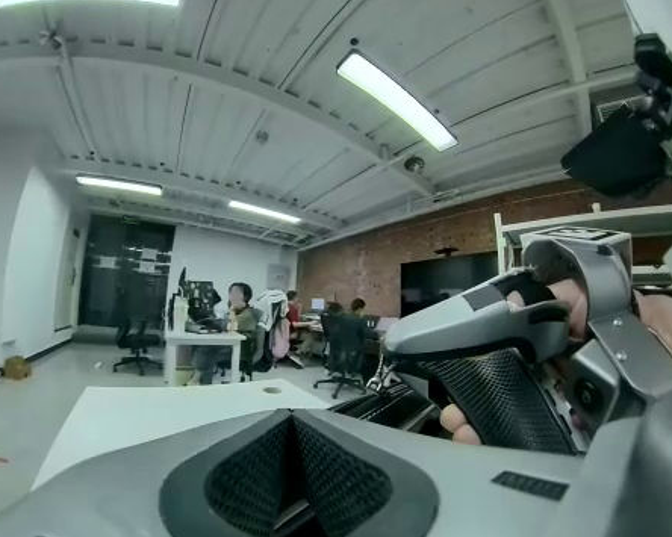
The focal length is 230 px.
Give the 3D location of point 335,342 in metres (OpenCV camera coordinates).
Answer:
(0.009, 0.865, 2.592)

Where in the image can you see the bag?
[395, 401]

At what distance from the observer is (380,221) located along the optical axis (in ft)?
12.398

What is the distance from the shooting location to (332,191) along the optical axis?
3.329 m

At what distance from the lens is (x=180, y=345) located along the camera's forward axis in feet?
6.318

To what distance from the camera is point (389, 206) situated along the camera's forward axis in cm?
384.0

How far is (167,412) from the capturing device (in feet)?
1.079

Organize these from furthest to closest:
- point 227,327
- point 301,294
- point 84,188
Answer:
1. point 301,294
2. point 84,188
3. point 227,327

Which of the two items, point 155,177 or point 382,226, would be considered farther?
point 382,226

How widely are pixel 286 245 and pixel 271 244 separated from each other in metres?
0.388

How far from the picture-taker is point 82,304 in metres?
2.361

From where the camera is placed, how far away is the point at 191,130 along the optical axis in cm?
199.3

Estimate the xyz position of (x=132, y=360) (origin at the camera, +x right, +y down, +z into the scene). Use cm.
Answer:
(-249.8, 111.1, 196.7)

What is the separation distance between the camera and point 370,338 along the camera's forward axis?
8.582 ft

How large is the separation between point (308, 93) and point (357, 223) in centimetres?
269.1

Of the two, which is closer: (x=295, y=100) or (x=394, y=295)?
(x=295, y=100)

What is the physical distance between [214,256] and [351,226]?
270.0 cm

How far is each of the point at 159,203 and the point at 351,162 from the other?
3.112 m
